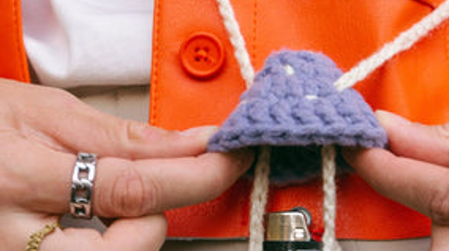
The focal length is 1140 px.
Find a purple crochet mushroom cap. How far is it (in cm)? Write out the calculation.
Pixel: (298, 114)
Edges: (212, 136), (370, 109)
Apparent size = sqrt((370 - 212)^2 + (136 - 109)^2) = 160 px
Real size: about 4.9 cm
Depth = focal length * real size / apparent size = 1140 * 4.9 / 160 = 34.9 cm
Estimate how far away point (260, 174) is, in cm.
36.6
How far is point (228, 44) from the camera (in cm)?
37.3
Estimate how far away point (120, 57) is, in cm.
38.8
